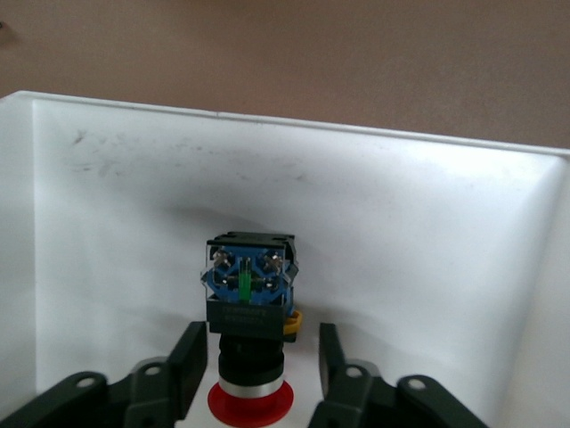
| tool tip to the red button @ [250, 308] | 3.6 centimetres. |
